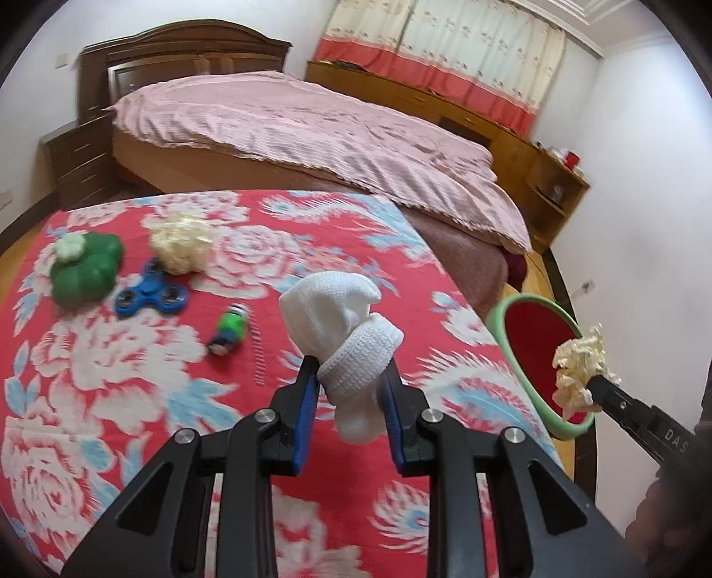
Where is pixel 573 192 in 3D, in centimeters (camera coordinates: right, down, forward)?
(188.6, -86.8, 164.7)

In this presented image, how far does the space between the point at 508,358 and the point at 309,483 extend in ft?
0.83

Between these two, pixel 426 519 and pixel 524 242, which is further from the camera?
pixel 524 242

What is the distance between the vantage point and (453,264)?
2.209 ft

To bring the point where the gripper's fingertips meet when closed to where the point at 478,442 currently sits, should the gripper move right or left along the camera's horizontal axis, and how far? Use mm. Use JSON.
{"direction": "right", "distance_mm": 37}

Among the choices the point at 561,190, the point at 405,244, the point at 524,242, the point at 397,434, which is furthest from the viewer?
the point at 561,190

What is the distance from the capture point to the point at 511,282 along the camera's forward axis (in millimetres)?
737

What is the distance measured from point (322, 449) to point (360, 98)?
3.22 meters

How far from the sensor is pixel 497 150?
7.241 ft

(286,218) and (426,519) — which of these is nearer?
(426,519)

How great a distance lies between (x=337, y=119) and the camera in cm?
107.7

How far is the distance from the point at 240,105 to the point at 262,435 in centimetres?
140.1

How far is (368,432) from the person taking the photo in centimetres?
10.6

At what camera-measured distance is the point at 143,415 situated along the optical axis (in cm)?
12.9

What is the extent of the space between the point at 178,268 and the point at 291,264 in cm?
11.1

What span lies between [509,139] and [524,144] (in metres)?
0.17

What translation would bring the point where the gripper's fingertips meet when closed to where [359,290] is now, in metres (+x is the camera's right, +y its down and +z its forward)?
(0.003, -0.036, -0.029)

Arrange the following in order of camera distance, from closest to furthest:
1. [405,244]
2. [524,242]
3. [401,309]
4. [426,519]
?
[426,519] → [401,309] → [405,244] → [524,242]

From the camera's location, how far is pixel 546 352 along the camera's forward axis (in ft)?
1.35

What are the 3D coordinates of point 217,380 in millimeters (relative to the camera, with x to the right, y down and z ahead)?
(-94, 60, 167)

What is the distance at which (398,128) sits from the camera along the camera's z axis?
123.0 cm

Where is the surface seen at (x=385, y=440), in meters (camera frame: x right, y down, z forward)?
(0.023, 0.102, 0.170)

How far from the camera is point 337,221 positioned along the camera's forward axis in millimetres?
340

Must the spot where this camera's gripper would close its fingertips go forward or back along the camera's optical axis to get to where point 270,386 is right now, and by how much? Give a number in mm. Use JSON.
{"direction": "forward", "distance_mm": 46}

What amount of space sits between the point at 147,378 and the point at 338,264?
21.0 cm

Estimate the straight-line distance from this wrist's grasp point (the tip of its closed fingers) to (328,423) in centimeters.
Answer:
6.7

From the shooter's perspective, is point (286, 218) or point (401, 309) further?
point (286, 218)
